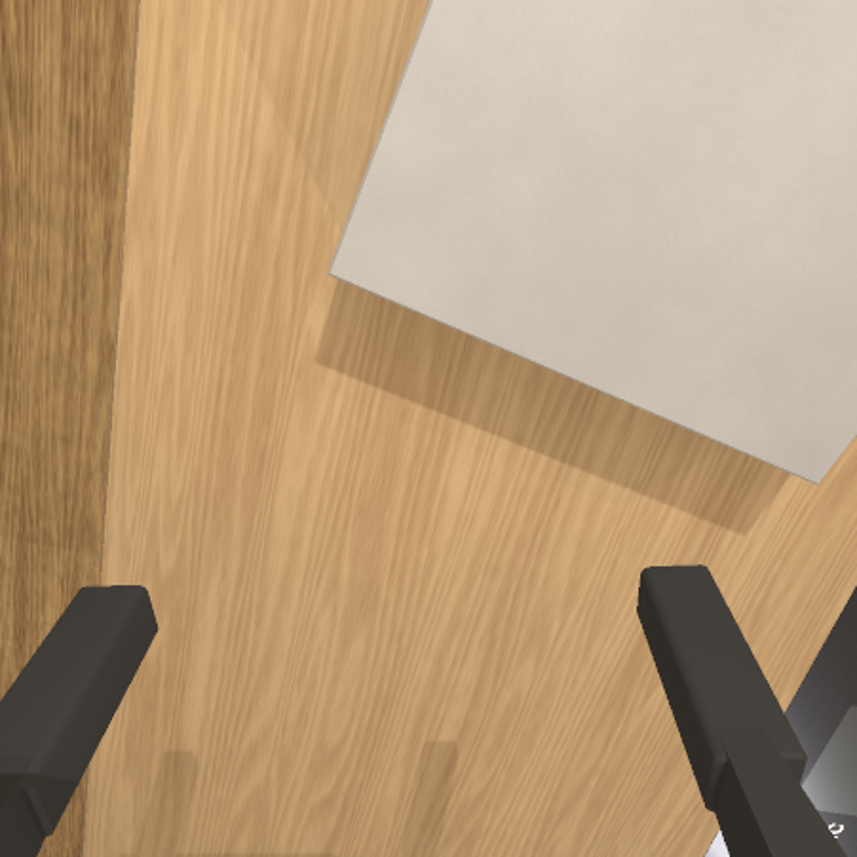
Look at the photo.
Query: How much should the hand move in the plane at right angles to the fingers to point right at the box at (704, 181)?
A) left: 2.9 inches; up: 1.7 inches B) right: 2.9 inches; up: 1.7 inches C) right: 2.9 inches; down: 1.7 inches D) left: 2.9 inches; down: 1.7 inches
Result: B)
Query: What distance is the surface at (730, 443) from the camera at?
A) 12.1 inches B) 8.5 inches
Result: B)
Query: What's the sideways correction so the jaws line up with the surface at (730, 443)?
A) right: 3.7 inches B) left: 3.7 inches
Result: A)
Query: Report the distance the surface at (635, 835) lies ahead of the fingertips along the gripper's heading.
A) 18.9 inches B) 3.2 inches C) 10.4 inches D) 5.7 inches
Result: D)
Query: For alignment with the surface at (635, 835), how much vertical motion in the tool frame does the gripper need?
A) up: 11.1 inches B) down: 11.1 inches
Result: B)
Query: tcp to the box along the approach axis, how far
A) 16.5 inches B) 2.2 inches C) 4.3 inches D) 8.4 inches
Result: C)
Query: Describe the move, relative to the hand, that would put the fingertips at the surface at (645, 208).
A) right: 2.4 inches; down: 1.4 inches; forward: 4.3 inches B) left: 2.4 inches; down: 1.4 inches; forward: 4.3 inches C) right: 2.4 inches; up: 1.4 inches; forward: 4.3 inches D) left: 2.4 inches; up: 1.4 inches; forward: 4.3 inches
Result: C)
